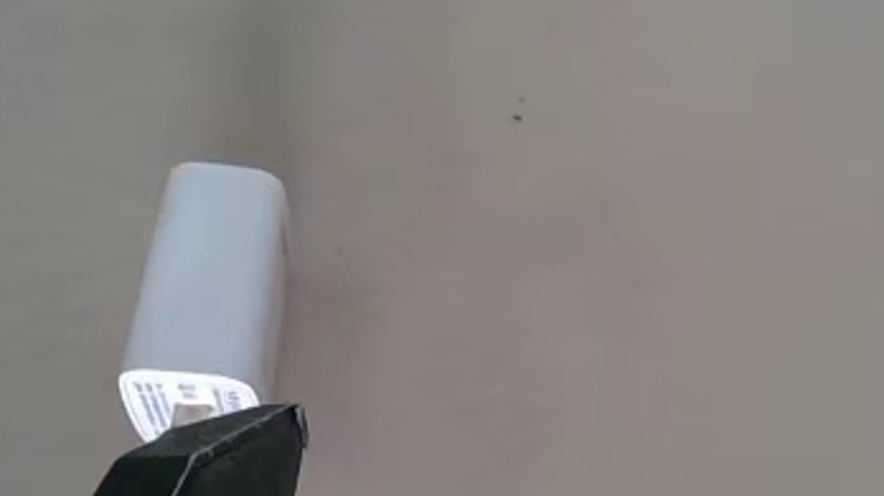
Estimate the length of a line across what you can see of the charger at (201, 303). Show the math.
True size: about 2.6 cm
Opposite edges: (141, 293), (279, 316)
Size in pixels = sqrt((279 - 141)^2 + (316 - 293)^2) = 140 px
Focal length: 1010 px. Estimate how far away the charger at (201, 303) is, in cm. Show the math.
Distance = focal length * true size / size in pixels = 1010 * 2.6 / 140 = 18.8 cm
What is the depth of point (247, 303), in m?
0.19
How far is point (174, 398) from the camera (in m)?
0.18
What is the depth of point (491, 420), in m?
0.22
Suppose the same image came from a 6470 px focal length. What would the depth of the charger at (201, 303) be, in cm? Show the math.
Distance = focal length * true size / size in pixels = 6470 * 2.6 / 140 = 120.2 cm
